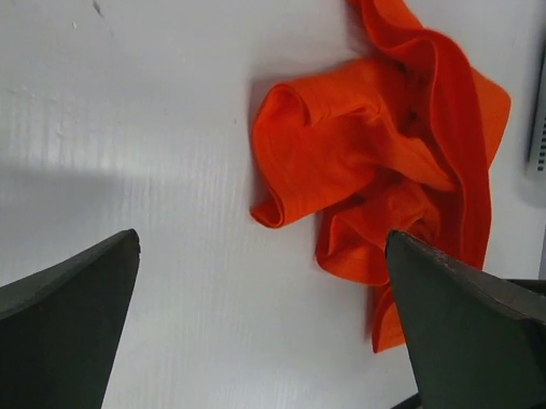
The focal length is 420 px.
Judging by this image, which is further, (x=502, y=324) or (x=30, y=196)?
(x=30, y=196)

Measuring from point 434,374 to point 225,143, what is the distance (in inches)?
6.17

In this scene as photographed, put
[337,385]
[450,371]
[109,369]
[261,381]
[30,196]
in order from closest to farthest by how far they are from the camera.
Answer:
[450,371] → [109,369] → [30,196] → [261,381] → [337,385]

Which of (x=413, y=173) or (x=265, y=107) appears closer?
(x=265, y=107)

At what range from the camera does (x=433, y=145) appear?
1.002 ft

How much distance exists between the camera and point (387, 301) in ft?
1.150

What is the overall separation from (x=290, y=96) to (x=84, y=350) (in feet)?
0.578

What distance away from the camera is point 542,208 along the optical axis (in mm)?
714

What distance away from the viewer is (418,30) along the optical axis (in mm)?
275

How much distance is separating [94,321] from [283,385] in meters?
0.209

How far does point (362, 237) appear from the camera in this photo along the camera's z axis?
292 millimetres

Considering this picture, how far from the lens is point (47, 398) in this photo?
8.9cm

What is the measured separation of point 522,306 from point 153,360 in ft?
0.595

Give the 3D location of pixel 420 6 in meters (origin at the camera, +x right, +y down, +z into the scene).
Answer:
(0.126, -0.169, 0.356)

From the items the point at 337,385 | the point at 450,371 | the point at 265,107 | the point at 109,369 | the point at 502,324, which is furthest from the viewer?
the point at 337,385

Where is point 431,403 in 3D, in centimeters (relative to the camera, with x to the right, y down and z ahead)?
(4.2, 5.2, 11.3)

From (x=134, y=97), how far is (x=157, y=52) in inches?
0.99

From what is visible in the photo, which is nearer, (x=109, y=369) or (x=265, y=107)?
(x=109, y=369)

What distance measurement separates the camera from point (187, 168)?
0.702ft

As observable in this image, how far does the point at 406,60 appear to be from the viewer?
0.984 ft

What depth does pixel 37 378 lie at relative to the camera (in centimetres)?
8.5

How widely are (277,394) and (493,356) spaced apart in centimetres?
23.2

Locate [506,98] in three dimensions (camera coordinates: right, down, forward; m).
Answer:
(0.224, -0.102, 0.403)
